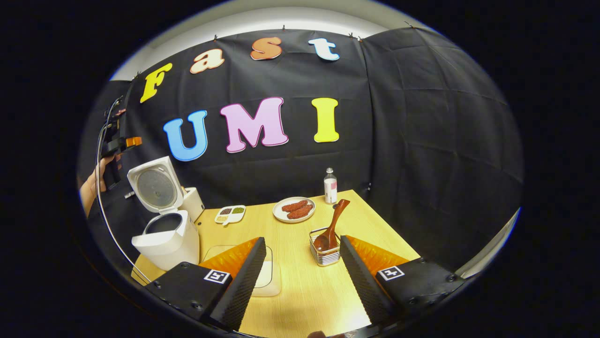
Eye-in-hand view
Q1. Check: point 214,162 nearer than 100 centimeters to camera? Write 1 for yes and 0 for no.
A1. 1

